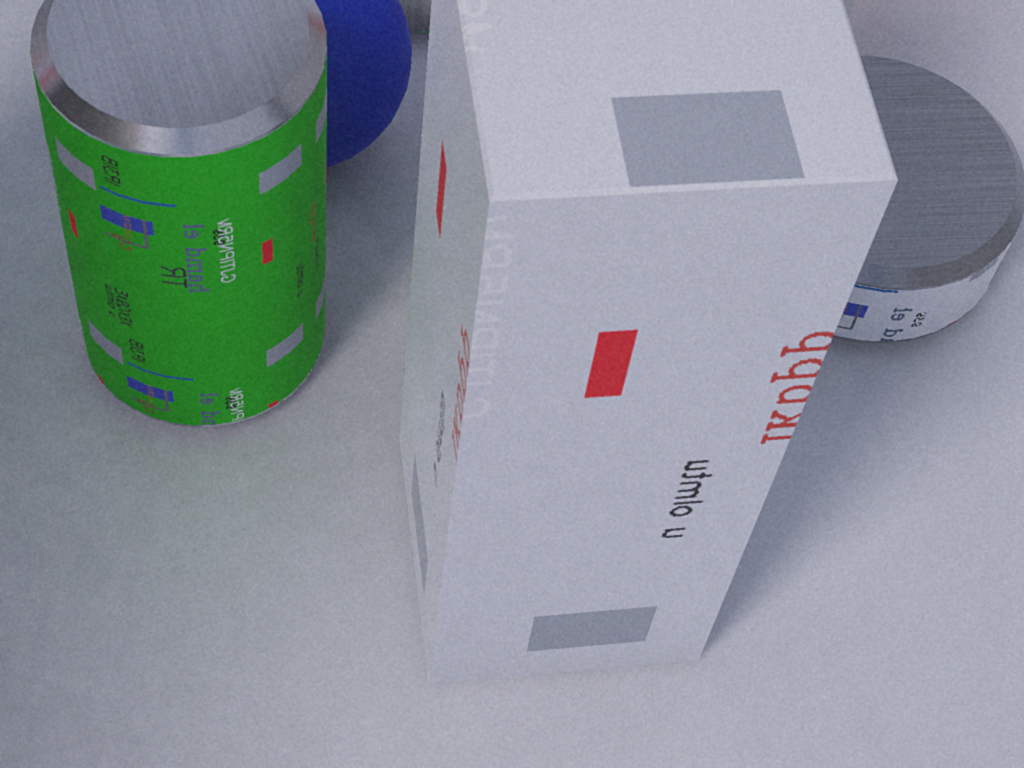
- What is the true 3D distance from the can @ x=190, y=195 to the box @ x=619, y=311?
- Around 124 millimeters.
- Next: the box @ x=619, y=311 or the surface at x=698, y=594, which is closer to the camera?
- The box @ x=619, y=311.
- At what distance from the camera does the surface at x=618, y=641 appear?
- Around 464 millimeters.
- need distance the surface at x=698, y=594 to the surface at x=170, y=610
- Around 134 millimeters.
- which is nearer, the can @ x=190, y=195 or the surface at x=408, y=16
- The can @ x=190, y=195.
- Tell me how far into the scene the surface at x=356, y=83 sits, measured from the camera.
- Around 512 millimeters.
